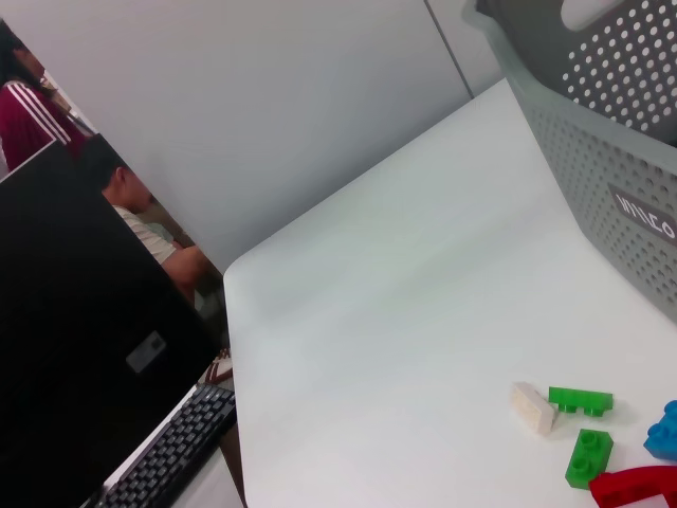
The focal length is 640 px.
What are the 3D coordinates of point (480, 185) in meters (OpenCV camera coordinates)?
(0.128, -0.068, 0.605)

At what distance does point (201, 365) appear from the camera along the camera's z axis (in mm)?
856

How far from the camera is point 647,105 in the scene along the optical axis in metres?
0.471

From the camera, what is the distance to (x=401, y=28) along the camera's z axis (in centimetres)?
73.2

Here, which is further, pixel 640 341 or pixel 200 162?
pixel 200 162

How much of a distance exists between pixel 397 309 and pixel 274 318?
151mm

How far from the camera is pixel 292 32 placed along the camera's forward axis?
71.4cm

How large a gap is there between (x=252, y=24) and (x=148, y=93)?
0.458 feet

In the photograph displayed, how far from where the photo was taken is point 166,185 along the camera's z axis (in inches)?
30.91

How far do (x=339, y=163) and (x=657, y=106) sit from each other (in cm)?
39.8

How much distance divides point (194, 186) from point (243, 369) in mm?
284

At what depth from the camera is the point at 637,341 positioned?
0.386m

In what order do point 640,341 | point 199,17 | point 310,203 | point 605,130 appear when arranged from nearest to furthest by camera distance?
point 605,130
point 640,341
point 199,17
point 310,203

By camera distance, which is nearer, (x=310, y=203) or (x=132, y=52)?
(x=132, y=52)

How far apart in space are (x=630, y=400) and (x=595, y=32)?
248 millimetres

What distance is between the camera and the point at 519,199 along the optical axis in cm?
55.6

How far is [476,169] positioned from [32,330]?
49.5 centimetres

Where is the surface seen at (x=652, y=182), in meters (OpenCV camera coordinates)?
(0.134, -0.033, 0.282)

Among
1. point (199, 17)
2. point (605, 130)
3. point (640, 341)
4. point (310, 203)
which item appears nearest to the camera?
point (605, 130)

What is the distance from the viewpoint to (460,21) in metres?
0.741

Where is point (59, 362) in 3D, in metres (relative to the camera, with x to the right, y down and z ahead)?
(-0.316, 0.116, 0.717)

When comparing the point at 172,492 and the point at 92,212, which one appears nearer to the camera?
the point at 92,212

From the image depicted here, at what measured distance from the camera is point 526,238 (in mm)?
512
